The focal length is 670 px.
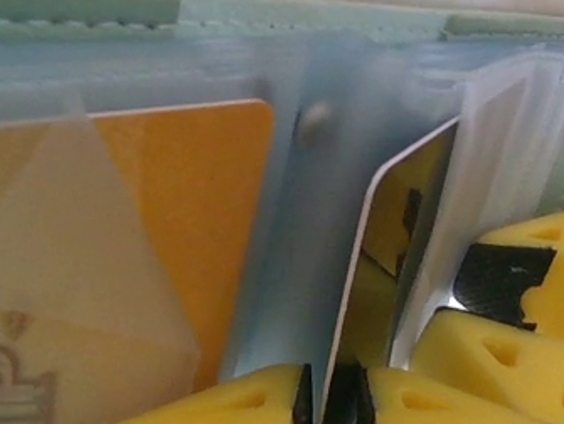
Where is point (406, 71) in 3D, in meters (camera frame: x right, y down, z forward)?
(0.016, -0.018, 0.084)

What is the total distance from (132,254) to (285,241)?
25mm

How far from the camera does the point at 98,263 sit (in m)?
0.067

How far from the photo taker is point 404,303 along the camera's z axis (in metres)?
0.110

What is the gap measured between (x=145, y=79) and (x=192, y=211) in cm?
1.6

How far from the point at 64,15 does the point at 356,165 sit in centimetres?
4.2

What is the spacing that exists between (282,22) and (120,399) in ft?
0.156

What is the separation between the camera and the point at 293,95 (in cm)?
7.8

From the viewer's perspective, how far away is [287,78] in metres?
0.076

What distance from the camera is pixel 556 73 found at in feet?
0.361

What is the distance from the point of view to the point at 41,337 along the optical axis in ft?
0.223

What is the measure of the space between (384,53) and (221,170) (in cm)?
2.8

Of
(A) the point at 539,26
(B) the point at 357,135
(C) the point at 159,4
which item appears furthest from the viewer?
(A) the point at 539,26

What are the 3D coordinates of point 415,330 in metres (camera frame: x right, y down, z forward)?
(0.024, 0.021, 0.119)

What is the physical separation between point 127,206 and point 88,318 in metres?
0.013

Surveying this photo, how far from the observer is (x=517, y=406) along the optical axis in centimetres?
8.7

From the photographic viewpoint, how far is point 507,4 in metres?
0.103

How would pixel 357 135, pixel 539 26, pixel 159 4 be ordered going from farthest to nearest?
pixel 539 26 → pixel 357 135 → pixel 159 4

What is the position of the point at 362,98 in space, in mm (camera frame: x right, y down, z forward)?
(10, -15, 84)

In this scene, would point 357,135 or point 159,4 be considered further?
point 357,135

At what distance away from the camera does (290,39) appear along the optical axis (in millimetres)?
75

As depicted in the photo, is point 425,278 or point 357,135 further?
point 425,278
